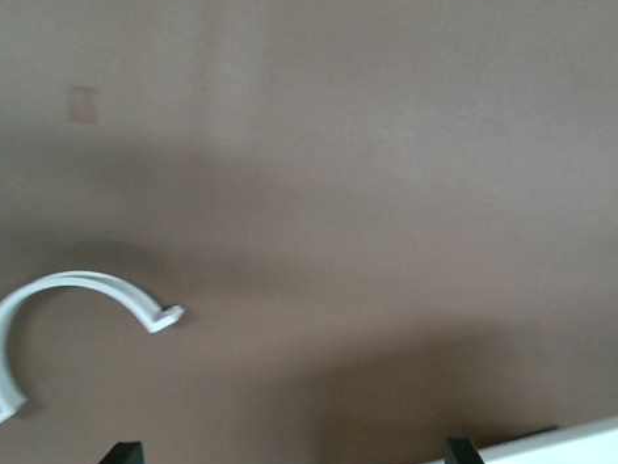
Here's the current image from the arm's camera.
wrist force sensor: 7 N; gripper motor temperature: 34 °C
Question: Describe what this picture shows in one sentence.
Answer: A curved white piece with an open side lies on a plain brownish surface, with dark gripper tips at the bottom edge and part of a white object in the lower right corner.

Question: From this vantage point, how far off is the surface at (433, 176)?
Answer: Around 463mm.

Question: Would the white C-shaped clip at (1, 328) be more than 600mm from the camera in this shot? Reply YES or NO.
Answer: NO.

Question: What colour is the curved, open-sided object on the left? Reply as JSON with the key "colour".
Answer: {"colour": "white"}

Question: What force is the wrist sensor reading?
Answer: 7 N

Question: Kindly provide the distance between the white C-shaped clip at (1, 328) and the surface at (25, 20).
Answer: Around 261mm.

